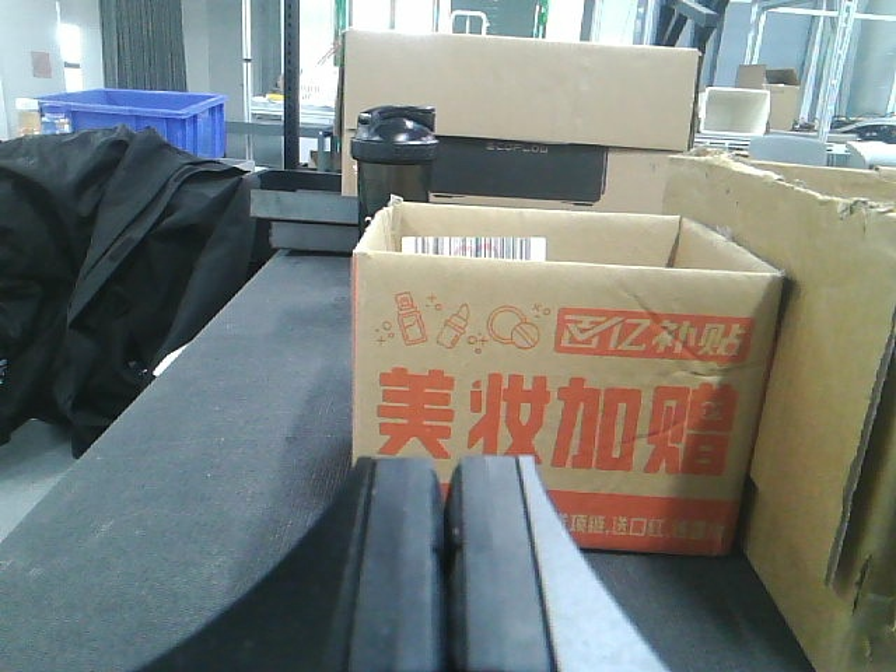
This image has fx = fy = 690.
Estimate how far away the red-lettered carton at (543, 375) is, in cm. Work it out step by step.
Real size ≈ 20.0 cm
Edges: (354, 362), (762, 391)
Size in the image = √((762 − 354)² + (391 − 362)²) = 409 px
Distance = focal length × real size / size in the image = 690 × 20.0 / 409 = 33.7 cm
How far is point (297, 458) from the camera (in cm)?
43.3
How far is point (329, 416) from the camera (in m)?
0.49
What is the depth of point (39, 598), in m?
0.31
